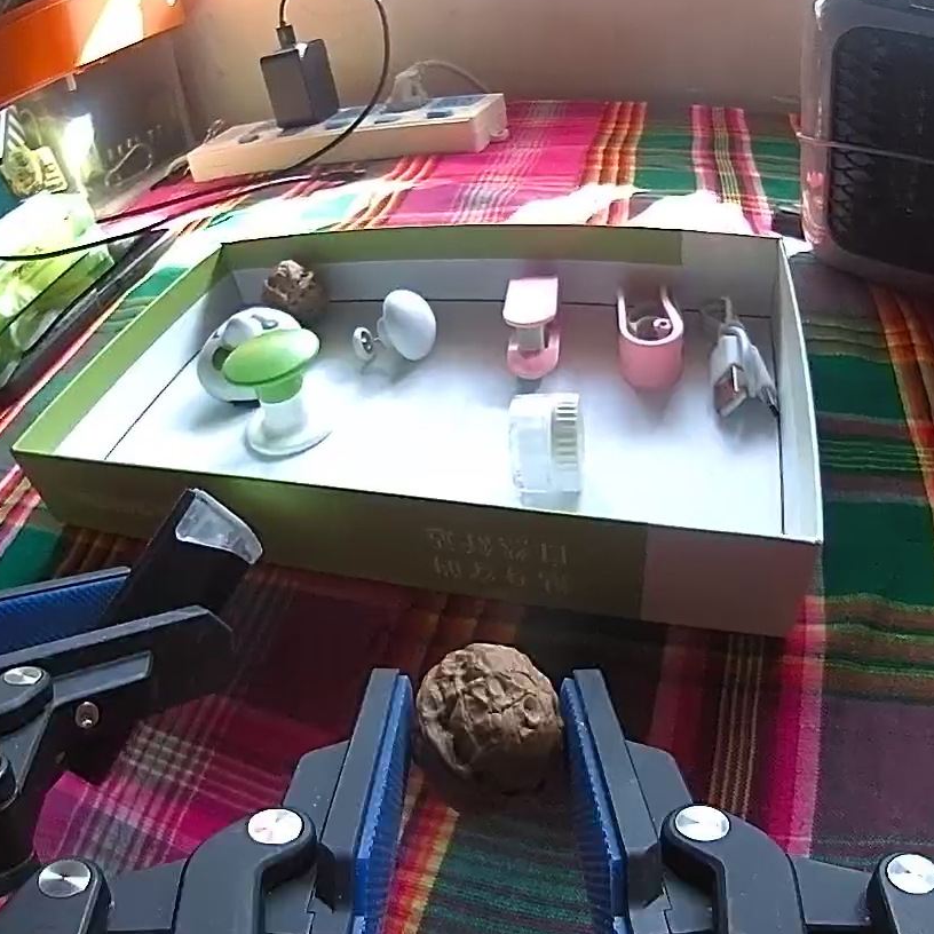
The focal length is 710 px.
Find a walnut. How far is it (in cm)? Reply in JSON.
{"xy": [485, 698], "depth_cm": 10.7}
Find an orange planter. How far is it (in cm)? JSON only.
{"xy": [85, 22], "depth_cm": 41.0}
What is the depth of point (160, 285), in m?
0.357
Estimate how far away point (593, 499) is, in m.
0.195
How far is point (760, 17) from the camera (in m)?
0.422
